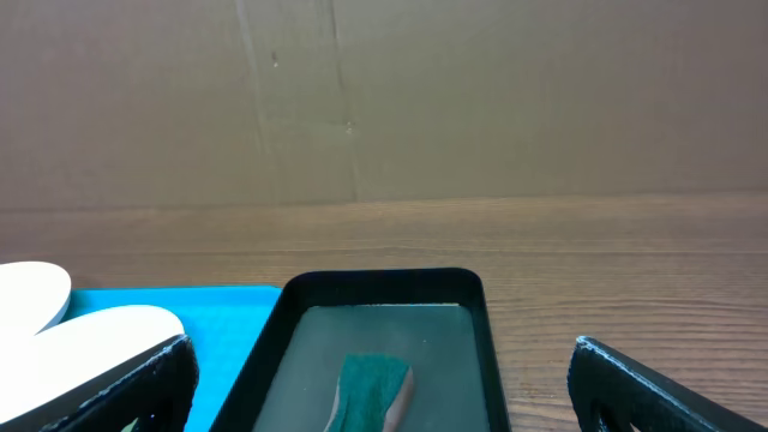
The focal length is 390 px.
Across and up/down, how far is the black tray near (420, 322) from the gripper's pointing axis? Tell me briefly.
It's 3.7 cm right and 17.6 cm down.

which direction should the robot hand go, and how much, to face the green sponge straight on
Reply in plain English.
0.5 cm left and 15.7 cm down in the gripper's own frame.

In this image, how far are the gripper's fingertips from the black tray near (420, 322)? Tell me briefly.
That's about 28.7 cm.

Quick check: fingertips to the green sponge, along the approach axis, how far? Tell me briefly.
12.8 cm or so.

